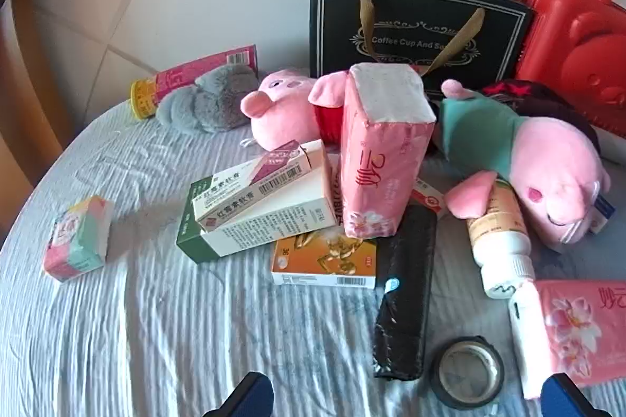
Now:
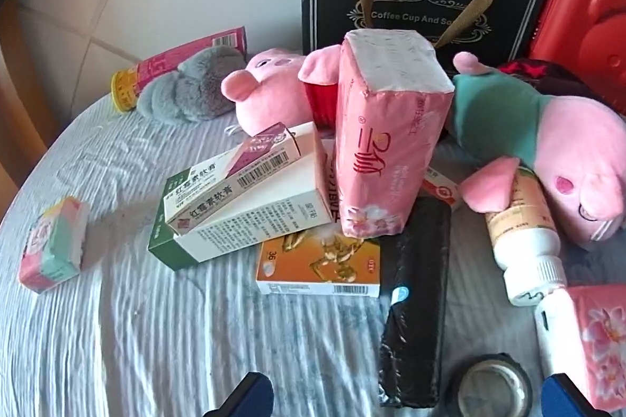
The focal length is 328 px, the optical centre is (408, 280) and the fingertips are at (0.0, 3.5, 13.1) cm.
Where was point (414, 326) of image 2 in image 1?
[403, 310]
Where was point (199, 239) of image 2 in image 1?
[223, 236]
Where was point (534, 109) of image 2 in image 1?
[509, 129]
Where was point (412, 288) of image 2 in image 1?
[402, 280]
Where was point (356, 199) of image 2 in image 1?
[357, 206]
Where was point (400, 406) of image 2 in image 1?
[390, 377]
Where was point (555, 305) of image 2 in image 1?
[525, 297]
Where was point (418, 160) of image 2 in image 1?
[408, 174]
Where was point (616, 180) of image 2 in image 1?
[579, 190]
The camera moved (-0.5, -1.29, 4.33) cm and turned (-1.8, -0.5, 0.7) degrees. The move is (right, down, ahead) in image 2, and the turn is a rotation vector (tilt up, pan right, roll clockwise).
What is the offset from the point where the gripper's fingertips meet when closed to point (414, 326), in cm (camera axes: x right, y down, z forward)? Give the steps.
In image 1: (403, 310)
Lens distortion: small
Corrected for the turn = (403, 310) rotated by (1.8, 0.5, -0.7) degrees = (406, 300)
Shift in y = 300 - 326 = -26 px
Pixels from centre = 300 - 280 = 20 px
Depth = (focal length × move down - pixels from centre × move ahead) / shift = (328 × (-1.29) - 20 × 4.33) / (-26) = (-423.12 - 86.6) / (-26) = -509.72 / (-26) = 19.6 cm
Right of the camera = (x - centre x) × depth / focal length = (414 - 408) × 19.6 / 328 = 0.4 cm
Down from the camera = (y - centre y) × depth / focal length = (326 - 280) × 19.6 / 328 = 2.7 cm
From the fingertips = (right, down, depth) - fingertips = (0.4, 2.7, 19.6) - (0.0, 3.5, 13.1) = (0.4, -0.8, 6.5) cm
If I closed now, would that point be between the fingertips? no
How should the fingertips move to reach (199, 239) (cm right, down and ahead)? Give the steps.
In image 1: (223, 236)
Lens distortion: too large to triangulate
Estimated depth ≈ 19.2 cm
Right of the camera ≈ -14.4 cm
Down from the camera ≈ -2.8 cm
From the fingertips = (right, down, depth) - fingertips = (-14.4, -2.8, 19.2) - (0.0, 3.5, 13.1) = (-14.4, -6.3, 6.1) cm
If I closed now, would that point be between the fingertips? no
